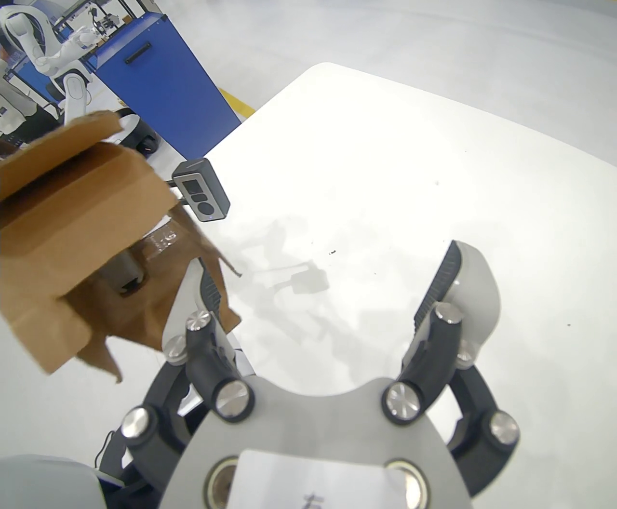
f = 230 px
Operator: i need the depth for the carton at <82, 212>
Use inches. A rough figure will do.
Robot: 4 in
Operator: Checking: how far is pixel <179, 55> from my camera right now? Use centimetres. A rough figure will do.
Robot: 101 cm
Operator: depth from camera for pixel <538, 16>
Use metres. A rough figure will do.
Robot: 1.48 m
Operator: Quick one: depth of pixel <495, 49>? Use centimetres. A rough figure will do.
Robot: 145 cm
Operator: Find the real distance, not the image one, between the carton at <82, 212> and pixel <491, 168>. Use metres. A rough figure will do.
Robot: 0.48 m
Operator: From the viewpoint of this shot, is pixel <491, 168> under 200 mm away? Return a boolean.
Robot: false
